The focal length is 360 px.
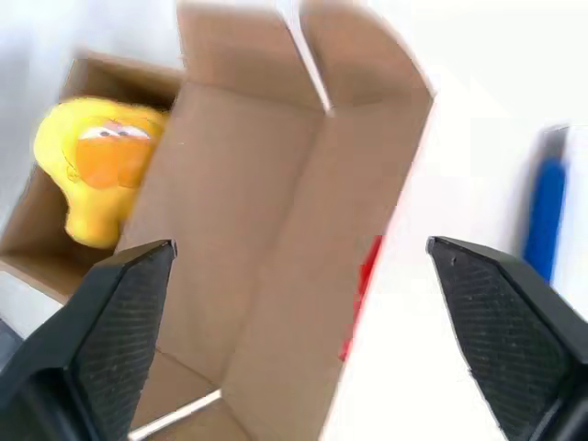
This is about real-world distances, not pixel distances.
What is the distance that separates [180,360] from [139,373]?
0.17 meters

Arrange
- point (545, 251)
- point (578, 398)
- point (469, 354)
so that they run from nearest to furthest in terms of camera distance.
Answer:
point (578, 398)
point (469, 354)
point (545, 251)

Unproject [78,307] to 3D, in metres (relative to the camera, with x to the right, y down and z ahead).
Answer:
(-0.037, 0.015, 0.063)

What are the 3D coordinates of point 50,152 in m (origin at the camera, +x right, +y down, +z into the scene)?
(-0.152, -0.044, 0.228)

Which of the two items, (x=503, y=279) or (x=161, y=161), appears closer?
(x=503, y=279)

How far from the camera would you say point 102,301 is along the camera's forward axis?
63 millimetres

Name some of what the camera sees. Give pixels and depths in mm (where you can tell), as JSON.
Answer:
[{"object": "blue cutter", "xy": [548, 212], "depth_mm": 195}, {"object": "red tape", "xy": [364, 275]}]

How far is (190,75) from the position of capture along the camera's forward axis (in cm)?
24.0

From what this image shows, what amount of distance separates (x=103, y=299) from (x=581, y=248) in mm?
232

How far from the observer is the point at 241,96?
0.24m

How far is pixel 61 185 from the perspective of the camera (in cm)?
23.6

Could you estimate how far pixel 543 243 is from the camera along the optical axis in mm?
193

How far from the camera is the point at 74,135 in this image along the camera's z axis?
0.749 feet

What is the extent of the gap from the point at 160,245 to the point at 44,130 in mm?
193

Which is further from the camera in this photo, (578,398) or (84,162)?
(84,162)

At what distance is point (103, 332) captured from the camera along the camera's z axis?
62 mm

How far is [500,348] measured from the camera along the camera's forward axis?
0.07 m
